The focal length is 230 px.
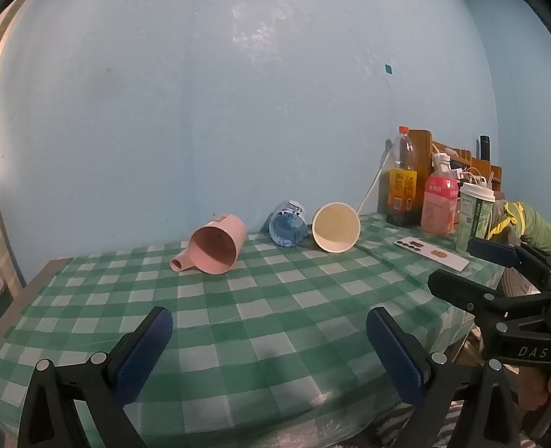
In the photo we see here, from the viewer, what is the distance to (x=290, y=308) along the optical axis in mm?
253

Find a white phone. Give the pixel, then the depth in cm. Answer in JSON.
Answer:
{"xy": [432, 253], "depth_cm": 37.3}

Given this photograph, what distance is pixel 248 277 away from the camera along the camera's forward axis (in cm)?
32.3

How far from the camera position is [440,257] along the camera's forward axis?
0.356 m

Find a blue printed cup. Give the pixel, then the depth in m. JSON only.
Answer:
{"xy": [288, 224], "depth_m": 0.426}

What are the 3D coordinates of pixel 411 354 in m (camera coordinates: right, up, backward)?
(0.049, -0.045, -0.063)

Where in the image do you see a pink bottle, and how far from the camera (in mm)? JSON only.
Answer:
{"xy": [439, 200], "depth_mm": 447}

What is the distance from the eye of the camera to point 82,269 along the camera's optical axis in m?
0.315

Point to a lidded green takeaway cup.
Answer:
(473, 215)

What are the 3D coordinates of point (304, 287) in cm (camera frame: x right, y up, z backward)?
(3.8, -8.2, -29.9)

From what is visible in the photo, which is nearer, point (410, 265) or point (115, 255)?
point (410, 265)

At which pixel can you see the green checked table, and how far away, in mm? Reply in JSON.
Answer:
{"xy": [254, 318], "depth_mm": 235}

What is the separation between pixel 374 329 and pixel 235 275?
260 mm

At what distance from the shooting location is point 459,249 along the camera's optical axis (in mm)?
383

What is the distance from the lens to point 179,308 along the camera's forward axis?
24.4cm

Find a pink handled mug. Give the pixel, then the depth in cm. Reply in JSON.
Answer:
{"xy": [214, 245], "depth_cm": 38.1}

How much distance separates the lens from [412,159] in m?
0.560

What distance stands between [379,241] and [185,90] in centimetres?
49.9

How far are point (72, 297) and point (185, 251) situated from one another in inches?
7.77

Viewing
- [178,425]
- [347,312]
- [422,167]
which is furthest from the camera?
[422,167]

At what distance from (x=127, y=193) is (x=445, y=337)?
579mm

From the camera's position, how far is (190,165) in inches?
17.22

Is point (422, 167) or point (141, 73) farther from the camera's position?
point (422, 167)
